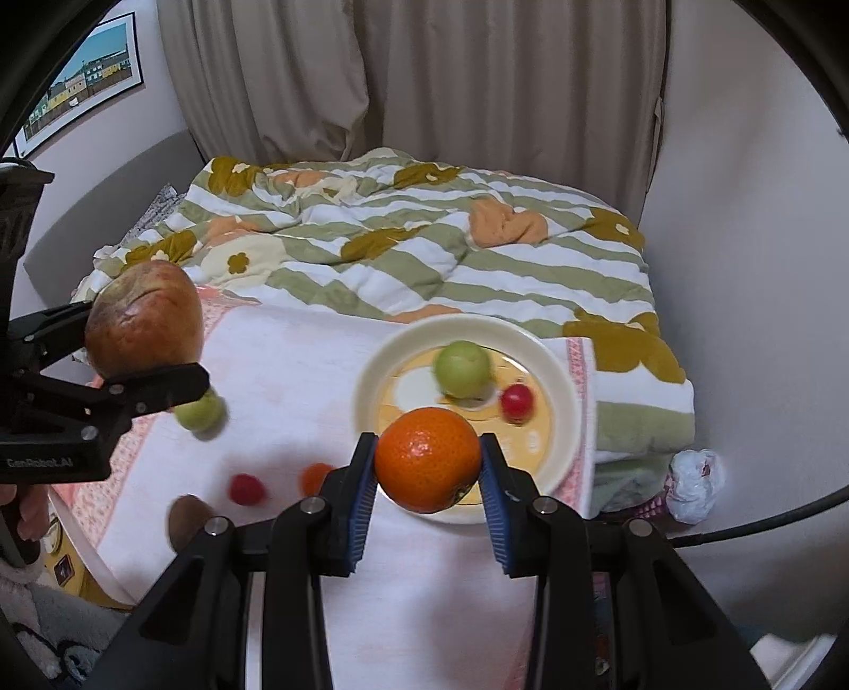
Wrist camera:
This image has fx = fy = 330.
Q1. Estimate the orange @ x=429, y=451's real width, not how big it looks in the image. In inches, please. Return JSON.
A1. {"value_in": 1.4}

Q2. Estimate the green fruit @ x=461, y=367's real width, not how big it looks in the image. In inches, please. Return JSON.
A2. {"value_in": 1.9}

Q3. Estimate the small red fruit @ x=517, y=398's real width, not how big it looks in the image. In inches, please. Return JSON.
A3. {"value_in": 1.2}

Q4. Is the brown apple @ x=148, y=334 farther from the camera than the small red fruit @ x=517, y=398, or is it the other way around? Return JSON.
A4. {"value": "small red fruit"}

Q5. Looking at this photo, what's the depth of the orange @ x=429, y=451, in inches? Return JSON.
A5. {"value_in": 3.7}

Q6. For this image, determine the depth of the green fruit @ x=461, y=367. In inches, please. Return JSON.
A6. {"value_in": 10.6}

